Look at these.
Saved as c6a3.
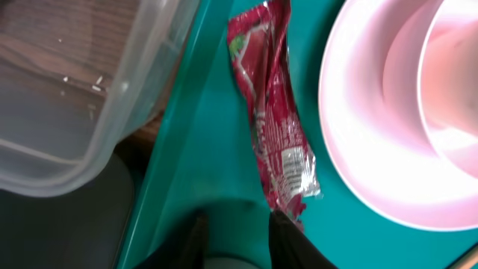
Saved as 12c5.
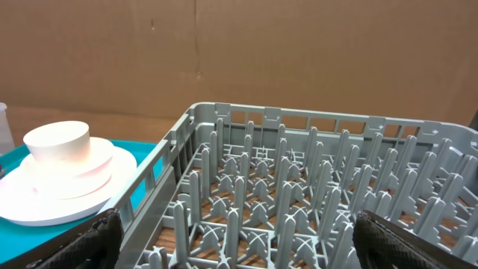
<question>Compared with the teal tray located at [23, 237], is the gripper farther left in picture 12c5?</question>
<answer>No</answer>
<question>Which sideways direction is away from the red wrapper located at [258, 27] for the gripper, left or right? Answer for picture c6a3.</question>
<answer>Left</answer>
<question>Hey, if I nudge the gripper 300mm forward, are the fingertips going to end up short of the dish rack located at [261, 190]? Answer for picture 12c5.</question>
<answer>No</answer>
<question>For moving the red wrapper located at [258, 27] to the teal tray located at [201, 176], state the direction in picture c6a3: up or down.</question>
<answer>Down</answer>
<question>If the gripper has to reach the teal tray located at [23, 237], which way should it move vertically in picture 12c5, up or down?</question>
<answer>Down</answer>
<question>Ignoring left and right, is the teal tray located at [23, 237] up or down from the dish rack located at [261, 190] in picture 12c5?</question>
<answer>Down</answer>
